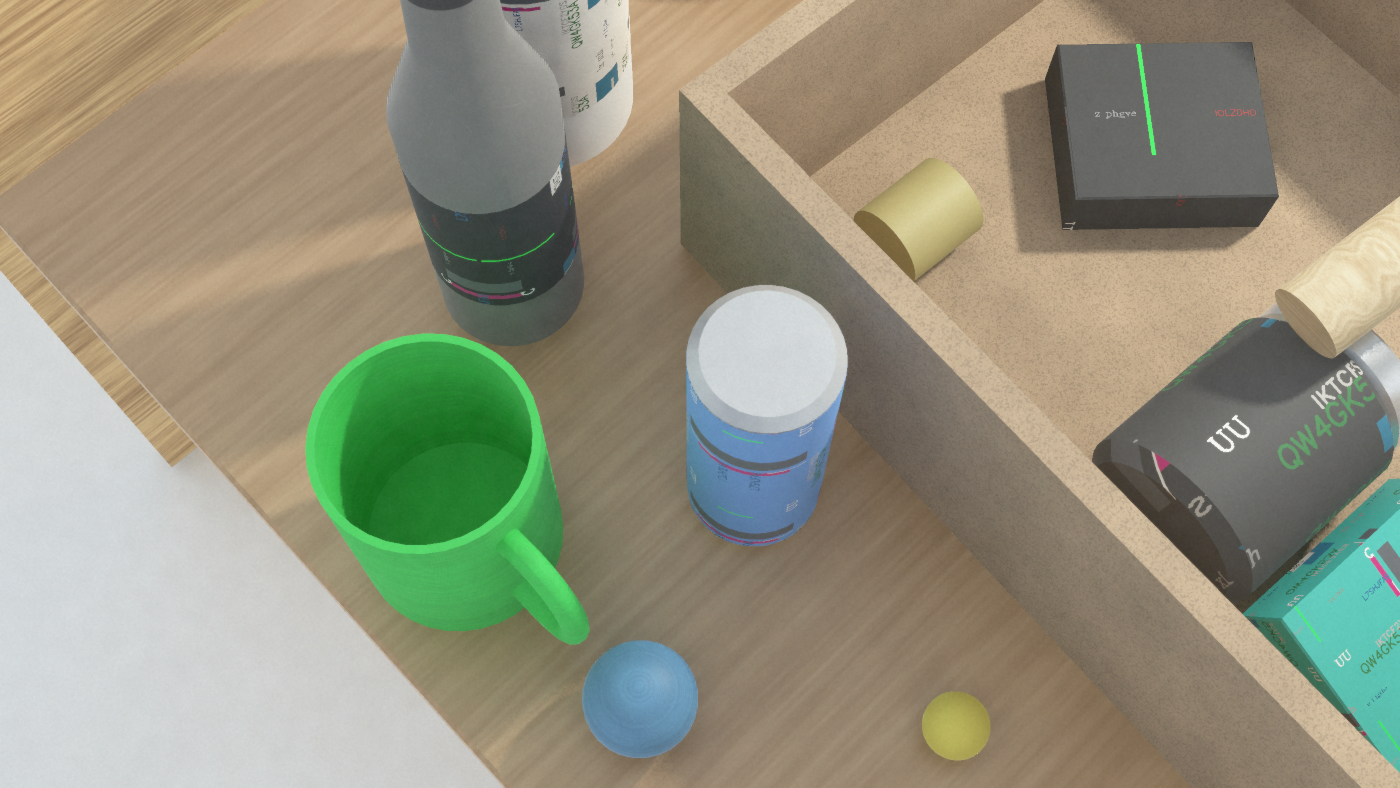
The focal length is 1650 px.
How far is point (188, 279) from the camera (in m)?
0.694
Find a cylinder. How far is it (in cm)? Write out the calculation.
Pixel: (922, 216)
Opposite edges: (895, 182), (950, 252)
Size in the image = sqrt((950 - 895)^2 + (252 - 182)^2) = 89 px
Physical size ≈ 3.7 cm
Distance from the camera = focal length * physical size / size in the image = 1650 * 3.7 / 89 = 68.6 cm
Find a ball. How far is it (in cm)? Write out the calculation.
Pixel: (956, 725)
Opposite edges: (941, 695), (971, 756)
Size in the image = sqrt((971 - 941)^2 + (756 - 695)^2) = 68 px
Physical size ≈ 2.4 cm
Distance from the camera = focal length * physical size / size in the image = 1650 * 2.4 / 68 = 58.2 cm
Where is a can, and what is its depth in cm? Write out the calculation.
Pixel: (761, 411)
Opposite edges: (686, 416), (836, 416)
Size in the image = 836 - 686 = 150 px
Physical size ≈ 5.1 cm
Distance from the camera = focal length * physical size / size in the image = 1650 * 5.1 / 150 = 56.1 cm
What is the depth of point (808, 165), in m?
0.700
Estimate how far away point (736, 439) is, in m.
0.541
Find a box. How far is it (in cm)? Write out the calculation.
Pixel: (1159, 136)
Opposite edges: (1052, 137), (1267, 133)
Size in the image = sqrt((1267 - 1052)^2 + (137 - 133)^2) = 215 px
Physical size ≈ 8.8 cm
Distance from the camera = focal length * physical size / size in the image = 1650 * 8.8 / 215 = 67.5 cm
